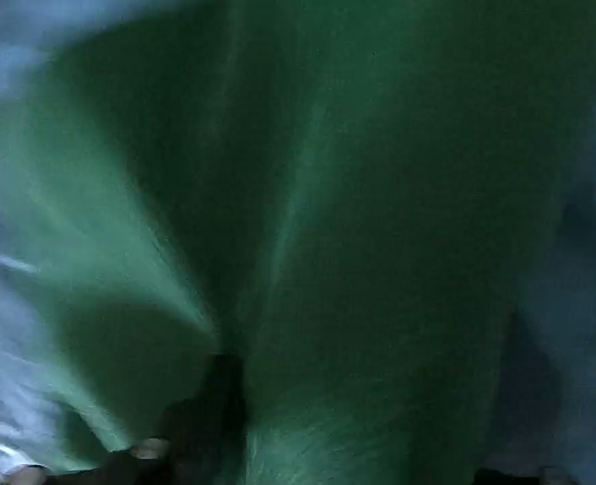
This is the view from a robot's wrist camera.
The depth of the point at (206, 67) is 11.9 cm.
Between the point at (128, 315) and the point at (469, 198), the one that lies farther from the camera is the point at (128, 315).
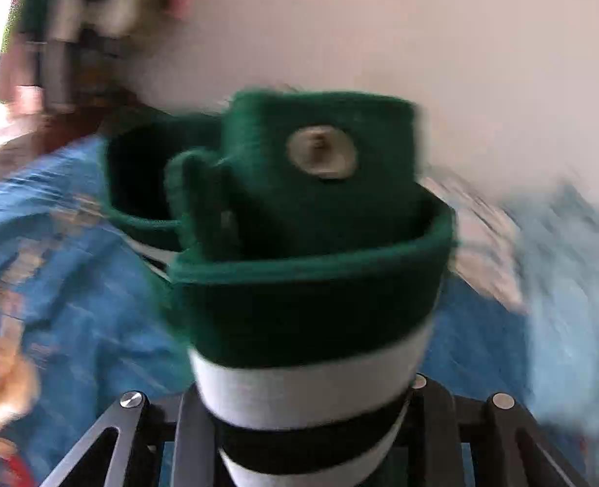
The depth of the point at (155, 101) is 185.2 cm.
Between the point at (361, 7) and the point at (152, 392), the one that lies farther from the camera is the point at (361, 7).
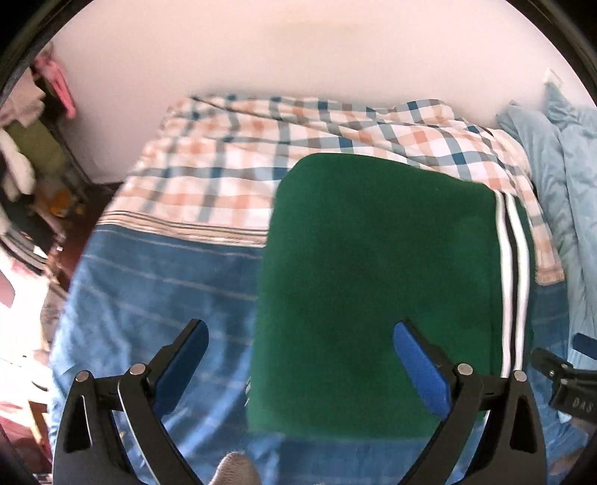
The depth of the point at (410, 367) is 8.8 cm.
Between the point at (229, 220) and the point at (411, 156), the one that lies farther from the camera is the point at (411, 156).
